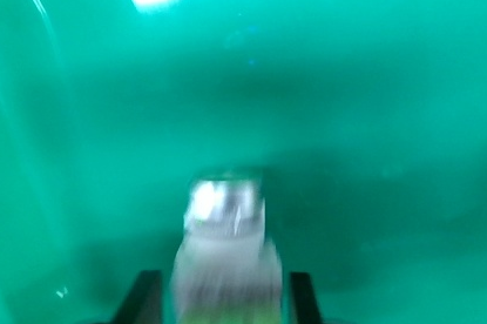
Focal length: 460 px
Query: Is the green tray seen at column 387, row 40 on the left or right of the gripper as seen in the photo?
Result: I'm going with right.
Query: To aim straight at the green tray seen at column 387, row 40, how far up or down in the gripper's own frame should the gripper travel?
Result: That's 93 mm up, gripper frame.
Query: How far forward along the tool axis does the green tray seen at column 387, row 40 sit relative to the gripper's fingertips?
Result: 14 mm.
